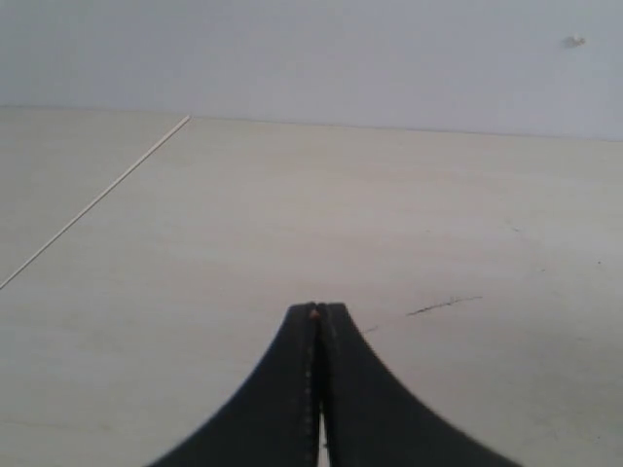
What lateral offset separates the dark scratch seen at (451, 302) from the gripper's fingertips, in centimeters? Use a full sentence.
Compared with the fingertips, the dark scratch seen at (451, 302) sits off to the side by 11.4 centimeters to the right.
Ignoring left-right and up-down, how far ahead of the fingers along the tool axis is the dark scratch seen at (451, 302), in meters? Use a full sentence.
Looking down the gripper's axis, the fingertips are behind the dark scratch seen at (451, 302) by 0.242 meters.
